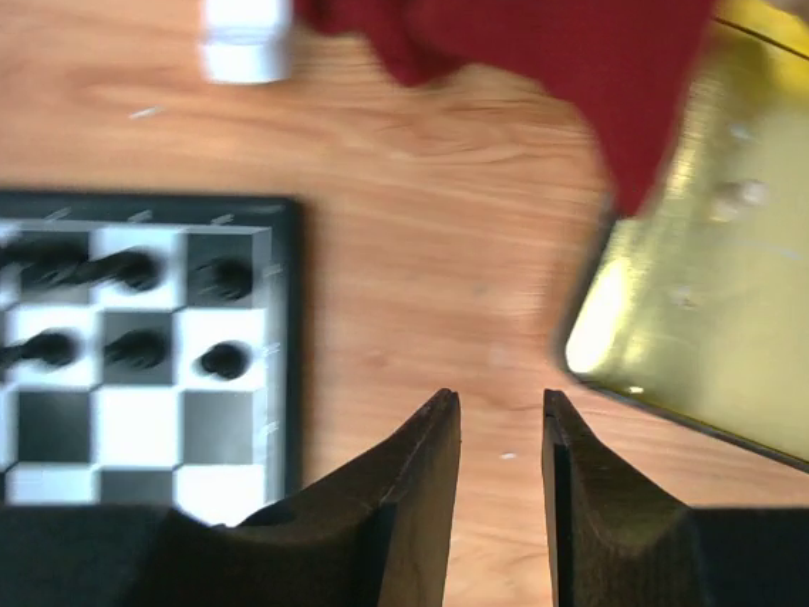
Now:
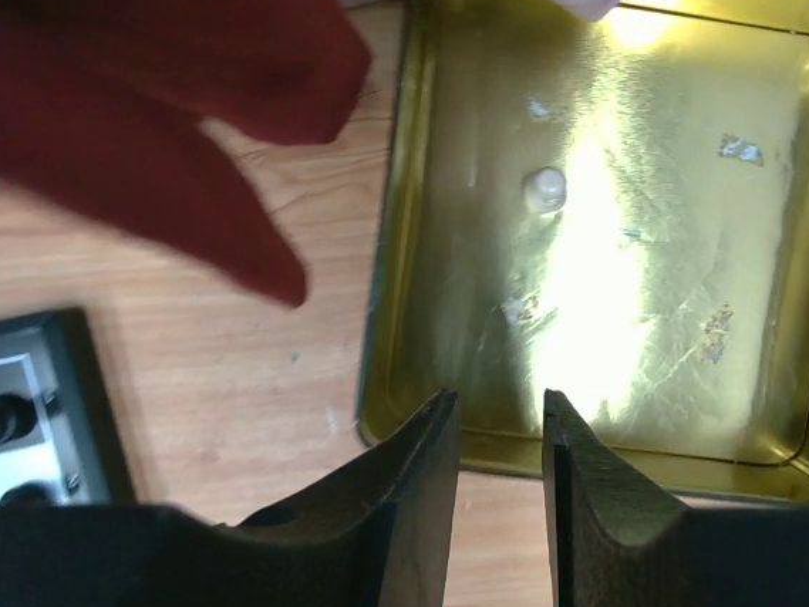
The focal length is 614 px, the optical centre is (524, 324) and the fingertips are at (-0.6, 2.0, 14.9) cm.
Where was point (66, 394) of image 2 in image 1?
[283, 273]
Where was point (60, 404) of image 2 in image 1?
[273, 281]
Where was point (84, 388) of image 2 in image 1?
[291, 274]
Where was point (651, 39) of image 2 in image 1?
out of view
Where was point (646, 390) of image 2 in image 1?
[772, 390]
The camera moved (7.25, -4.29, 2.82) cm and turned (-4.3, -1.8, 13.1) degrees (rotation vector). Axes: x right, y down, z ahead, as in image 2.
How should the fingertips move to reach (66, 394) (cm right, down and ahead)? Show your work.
Match in image 1: (283, 273)
Lens distortion: small
With the camera's turn undone = (283, 273) rotated by (4.3, 1.8, -13.1) degrees = (293, 281)
Disparity in x = 293 - 66 = 227 px
Pixels from centre = 293 - 524 = -231 px
Depth = (focal length × move right - pixels from centre × move ahead) / disparity = (614 × 7.25 - (-231) × 2.82) / 227 = (4451.5 - (-651.42)) / 227 = 5102.92 / 227 = 22.5 cm
Right of the camera ≈ -17.1 cm
Down from the camera ≈ 2.6 cm
Offset = (right, down, depth) - fingertips = (-17.1, 2.6, 22.5) - (-0.6, 2.0, 14.9) = (-16.5, 0.6, 7.6) cm
Between the fingers? no
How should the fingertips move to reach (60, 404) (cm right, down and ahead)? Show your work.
Match in image 1: (273, 281)
Lens distortion: small
With the camera's turn undone = (273, 281) rotated by (4.3, 1.8, -13.1) degrees = (286, 291)
Disparity in x = 286 - 60 = 226 px
Pixels from centre = 286 - 524 = -238 px
Depth = (focal length × move right - pixels from centre × move ahead) / disparity = (614 × 7.25 - (-238) × 2.82) / 226 = (4451.5 - (-671.16)) / 226 = 5122.66 / 226 = 22.7 cm
Right of the camera ≈ -17.4 cm
Down from the camera ≈ 3.0 cm
Offset = (right, down, depth) - fingertips = (-17.4, 3.0, 22.7) - (-0.6, 2.0, 14.9) = (-16.8, 1.0, 7.8) cm
Between the fingers? no
